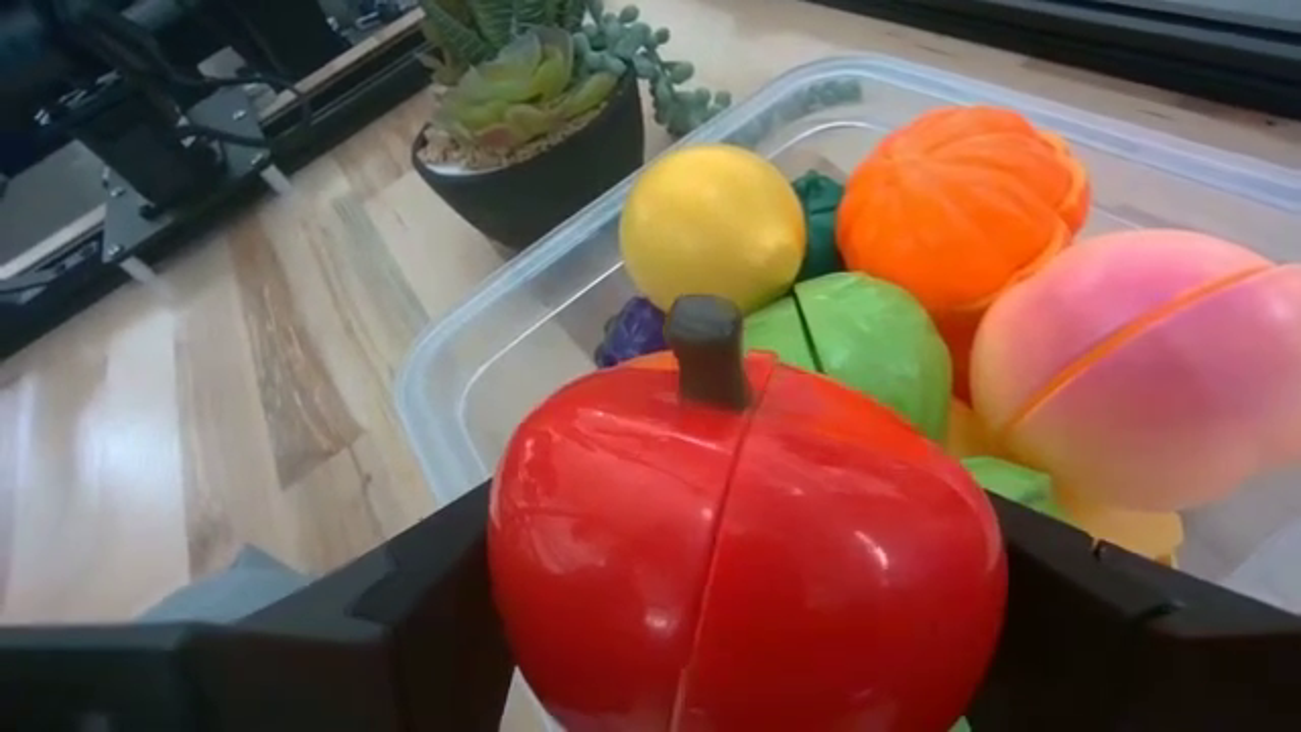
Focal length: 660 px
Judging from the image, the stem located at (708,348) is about 1.1 centimetres long.
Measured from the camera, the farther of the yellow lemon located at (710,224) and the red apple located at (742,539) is the yellow lemon.
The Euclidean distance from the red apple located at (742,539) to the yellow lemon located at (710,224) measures 10.2 centimetres.
